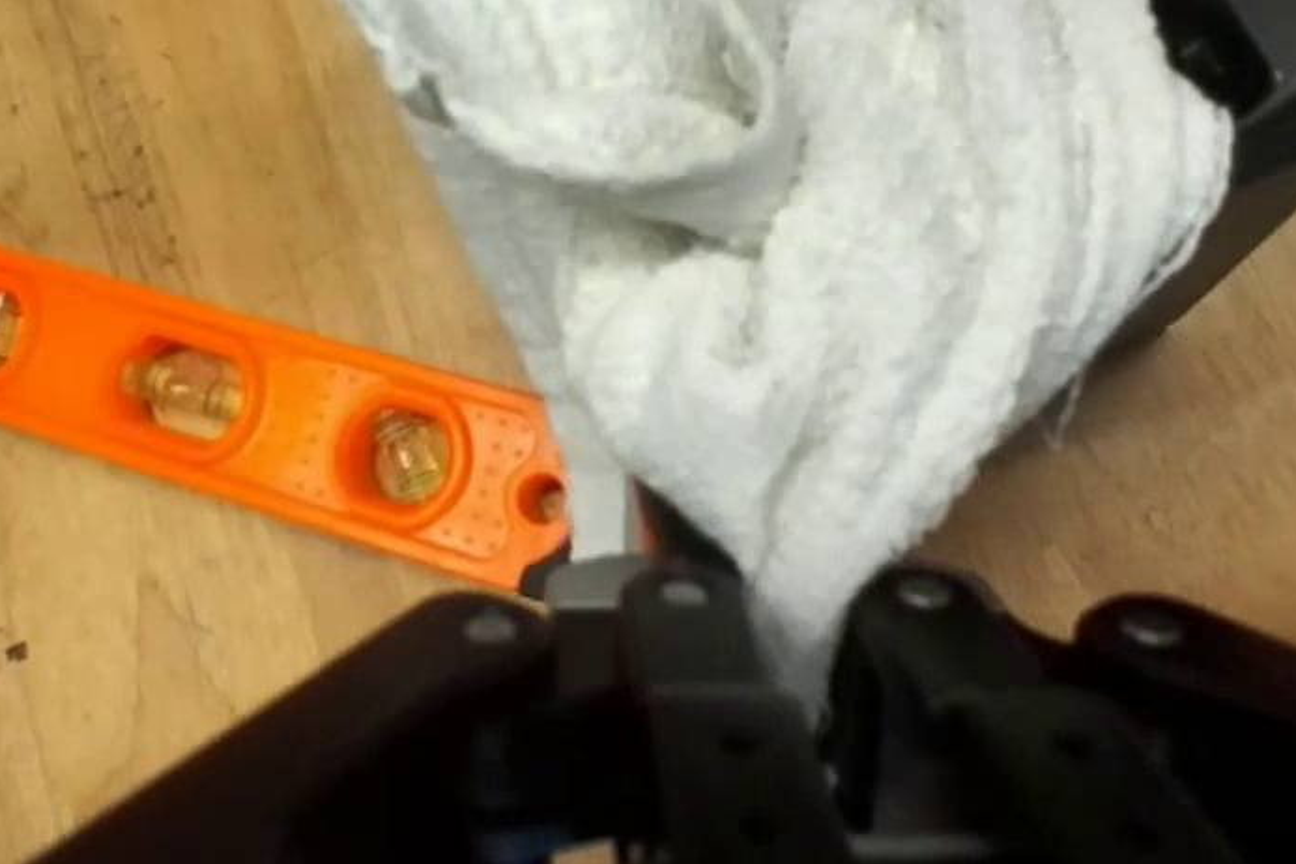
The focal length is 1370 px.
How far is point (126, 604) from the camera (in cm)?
32.1
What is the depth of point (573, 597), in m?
0.13
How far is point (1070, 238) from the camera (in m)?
0.13
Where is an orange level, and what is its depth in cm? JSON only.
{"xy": [399, 455], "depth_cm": 29.4}
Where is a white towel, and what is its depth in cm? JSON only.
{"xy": [821, 141], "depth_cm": 13.6}
